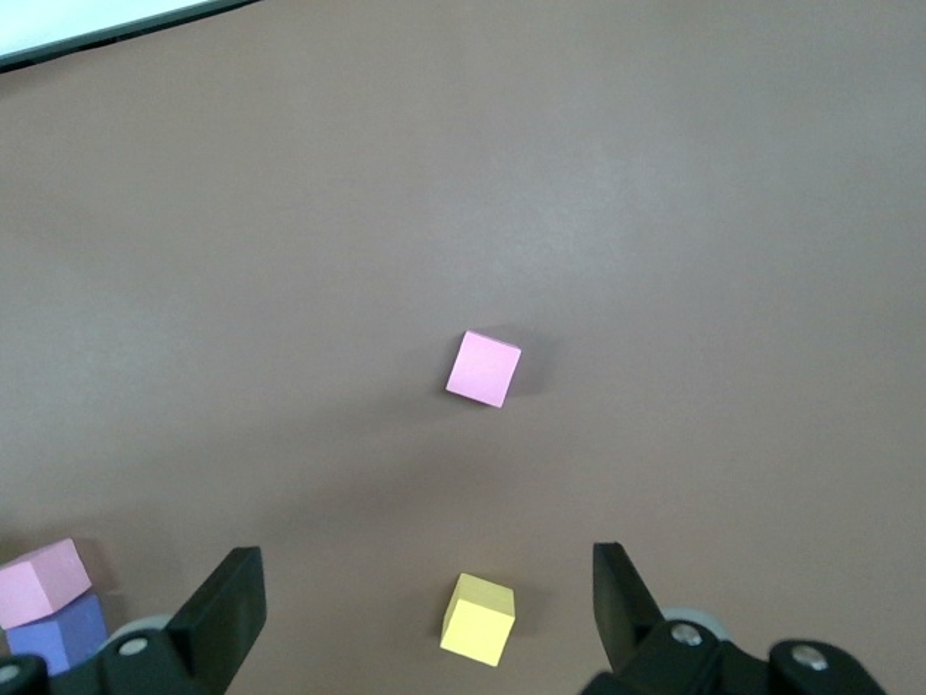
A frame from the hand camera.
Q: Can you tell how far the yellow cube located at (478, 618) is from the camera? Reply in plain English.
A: Somewhere near 0.584 metres.
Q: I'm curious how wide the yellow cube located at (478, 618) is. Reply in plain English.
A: It measures about 0.069 metres.
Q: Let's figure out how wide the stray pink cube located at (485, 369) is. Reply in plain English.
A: My estimate is 0.059 metres.
